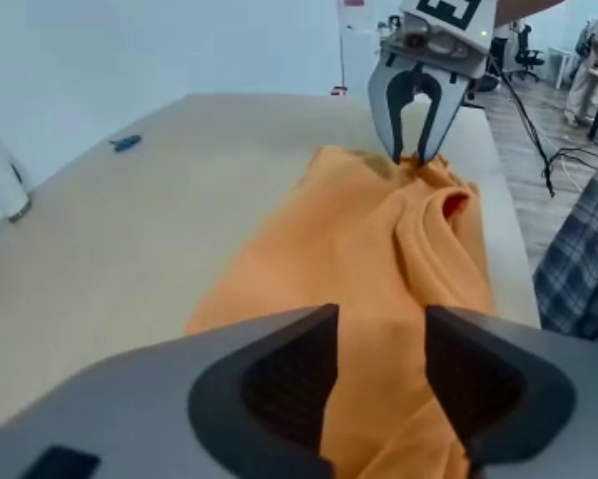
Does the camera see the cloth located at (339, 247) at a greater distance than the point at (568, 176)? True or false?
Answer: false
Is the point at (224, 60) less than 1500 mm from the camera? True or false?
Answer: true
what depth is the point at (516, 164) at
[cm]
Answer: approx. 134.8 cm
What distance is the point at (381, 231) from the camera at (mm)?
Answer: approx. 161 mm
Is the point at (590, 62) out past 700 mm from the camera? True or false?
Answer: true
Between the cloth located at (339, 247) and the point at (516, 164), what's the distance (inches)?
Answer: approx. 79.6 in
